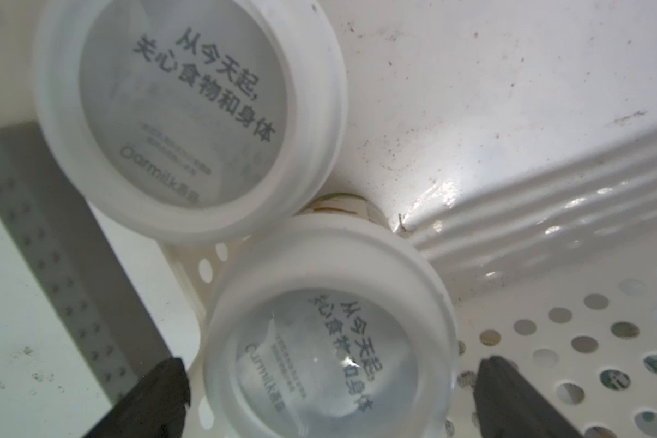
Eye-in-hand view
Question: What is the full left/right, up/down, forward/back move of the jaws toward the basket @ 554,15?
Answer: right: 87 millimeters, up: 73 millimeters, forward: 92 millimeters

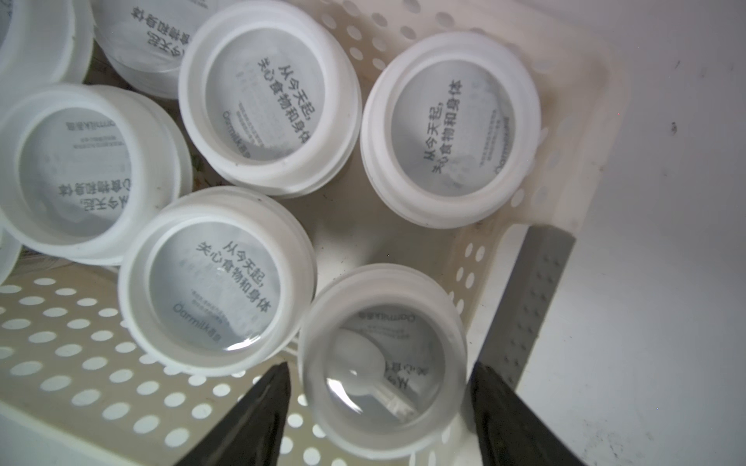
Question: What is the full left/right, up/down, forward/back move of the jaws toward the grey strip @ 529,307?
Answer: right: 57 millimeters, up: 21 millimeters, forward: 13 millimeters

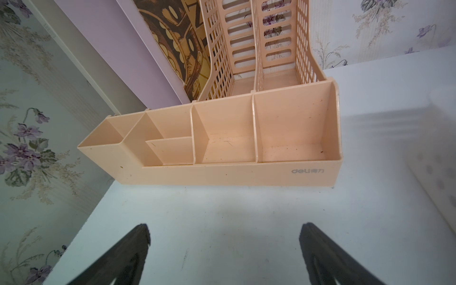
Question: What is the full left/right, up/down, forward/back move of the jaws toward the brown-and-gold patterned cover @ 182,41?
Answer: left: 67 millimeters, up: 104 millimeters, forward: 227 millimeters

